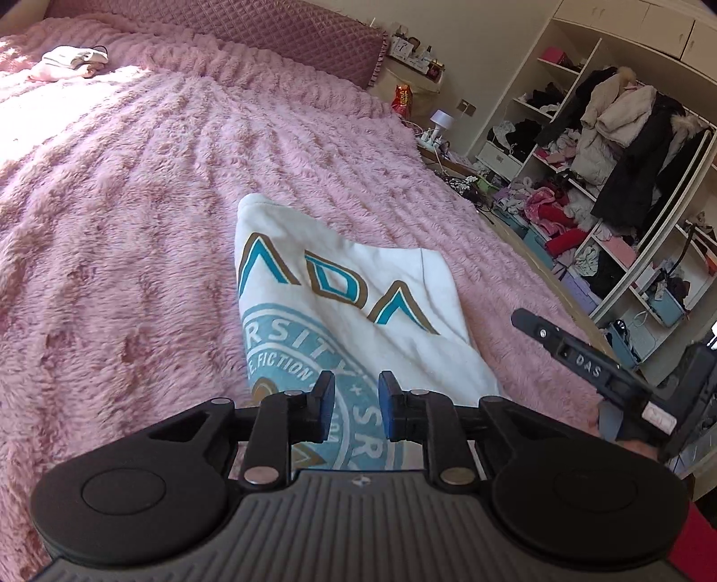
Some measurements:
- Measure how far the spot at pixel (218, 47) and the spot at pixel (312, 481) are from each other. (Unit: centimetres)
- approx. 171.3 centimetres
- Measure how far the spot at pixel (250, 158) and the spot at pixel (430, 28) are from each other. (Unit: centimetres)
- approx. 209.4 centimetres
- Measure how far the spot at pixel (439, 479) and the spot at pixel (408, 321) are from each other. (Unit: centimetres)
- approx. 25.2 centimetres
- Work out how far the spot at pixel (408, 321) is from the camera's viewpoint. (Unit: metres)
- approx. 0.308 metres
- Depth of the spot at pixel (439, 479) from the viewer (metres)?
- approx. 0.059 metres
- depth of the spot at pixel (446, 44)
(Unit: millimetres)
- approx. 1835 millimetres
